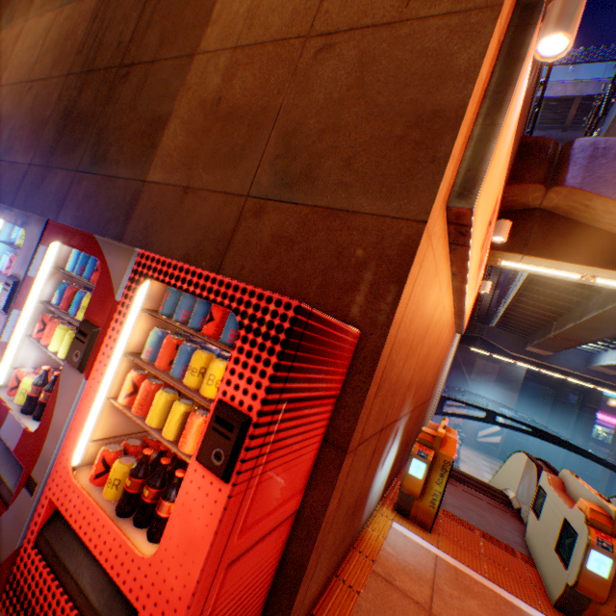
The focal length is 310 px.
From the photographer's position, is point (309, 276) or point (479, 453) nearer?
point (309, 276)

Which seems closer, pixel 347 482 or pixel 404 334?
pixel 347 482

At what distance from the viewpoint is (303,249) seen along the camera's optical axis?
2.27 meters

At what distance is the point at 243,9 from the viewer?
321 centimetres

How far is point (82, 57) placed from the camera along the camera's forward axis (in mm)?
4742

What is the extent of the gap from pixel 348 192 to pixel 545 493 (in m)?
5.33

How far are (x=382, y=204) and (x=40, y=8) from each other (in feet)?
28.9

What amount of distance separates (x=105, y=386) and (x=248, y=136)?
2.33m

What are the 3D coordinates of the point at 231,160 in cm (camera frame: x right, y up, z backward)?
(-70, 135, -281)

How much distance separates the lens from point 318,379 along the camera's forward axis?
5.23ft

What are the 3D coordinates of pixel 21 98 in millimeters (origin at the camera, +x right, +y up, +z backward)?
(-5142, 3760, -5531)

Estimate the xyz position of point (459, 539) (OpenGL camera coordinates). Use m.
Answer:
(1.97, -3.00, -4.00)

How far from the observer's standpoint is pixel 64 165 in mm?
4258

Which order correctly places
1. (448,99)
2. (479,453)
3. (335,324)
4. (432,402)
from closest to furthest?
(335,324) < (448,99) < (432,402) < (479,453)

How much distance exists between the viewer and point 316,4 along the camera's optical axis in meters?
2.75

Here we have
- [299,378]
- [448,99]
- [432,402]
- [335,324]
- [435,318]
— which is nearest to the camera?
[299,378]

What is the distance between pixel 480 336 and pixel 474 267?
37.9 m

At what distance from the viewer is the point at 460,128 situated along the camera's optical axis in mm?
1971

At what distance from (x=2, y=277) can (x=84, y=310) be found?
130cm

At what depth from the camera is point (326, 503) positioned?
1.83 m

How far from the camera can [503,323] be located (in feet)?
110

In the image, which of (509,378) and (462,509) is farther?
(509,378)

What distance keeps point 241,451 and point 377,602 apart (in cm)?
245
